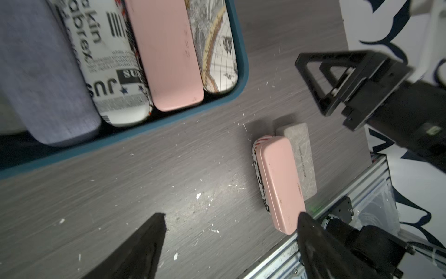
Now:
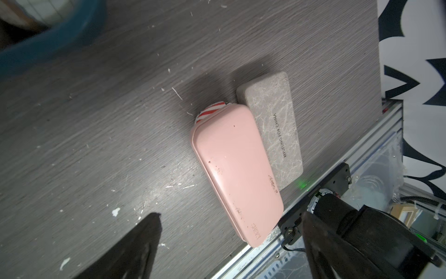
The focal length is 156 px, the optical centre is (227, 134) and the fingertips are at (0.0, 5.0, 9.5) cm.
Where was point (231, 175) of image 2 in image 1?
[278, 176]
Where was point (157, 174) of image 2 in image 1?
[225, 174]
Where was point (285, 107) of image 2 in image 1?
[305, 143]
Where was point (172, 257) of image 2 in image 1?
[221, 245]
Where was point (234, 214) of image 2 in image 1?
[278, 202]
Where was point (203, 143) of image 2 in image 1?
[266, 153]
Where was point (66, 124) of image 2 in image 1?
[191, 135]
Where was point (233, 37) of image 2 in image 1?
[276, 101]
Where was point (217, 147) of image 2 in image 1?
[273, 156]
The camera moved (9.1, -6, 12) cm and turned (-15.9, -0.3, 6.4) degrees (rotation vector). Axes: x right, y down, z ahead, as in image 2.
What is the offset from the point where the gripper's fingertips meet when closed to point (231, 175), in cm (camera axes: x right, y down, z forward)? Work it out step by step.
Match in image 1: (278, 176)
Lens distortion: small
With the camera's turn undone = (278, 176) rotated by (15.9, 0.3, -6.4) degrees = (279, 126)
Parallax in y = 126 - 175 = -49 px
Pixels from centre = 126 - 134 = -8 px
Depth = (focal length * move down - pixels from centre * move ahead) / parallax = (156 * (-6) - (-8) * 12) / (-49) = (-936 - (-96)) / (-49) = -840 / (-49) = 17.1 cm
Right of the camera: about 0.5 cm
Down from the camera: about 4.2 cm
From the fingertips = (right, down, depth) - fingertips = (0.5, 4.2, 17.1) - (0.0, 5.0, 9.5) = (0.5, -0.8, 7.6) cm
Would the fingertips close on that exact spot? no
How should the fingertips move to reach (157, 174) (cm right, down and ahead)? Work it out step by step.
Match in image 1: (225, 174)
Lens distortion: small
With the camera's turn undone = (225, 174) rotated by (15.9, 0.3, -6.4) degrees = (228, 130)
Parallax in x = 228 - 157 = 71 px
Pixels from centre = 228 - 227 = 1 px
Depth = (focal length * move right - pixels from centre * move ahead) / parallax = (156 * 9.1 - 1 * 12) / 71 = (1419.6 - 12) / 71 = 1407.6 / 71 = 19.8 cm
Right of the camera: about -8.9 cm
Down from the camera: about 4.7 cm
From the fingertips = (right, down, depth) - fingertips = (-8.9, 4.7, 19.8) - (0.0, 5.0, 9.5) = (-8.9, -0.3, 10.3) cm
Would the fingertips close on that exact spot? no
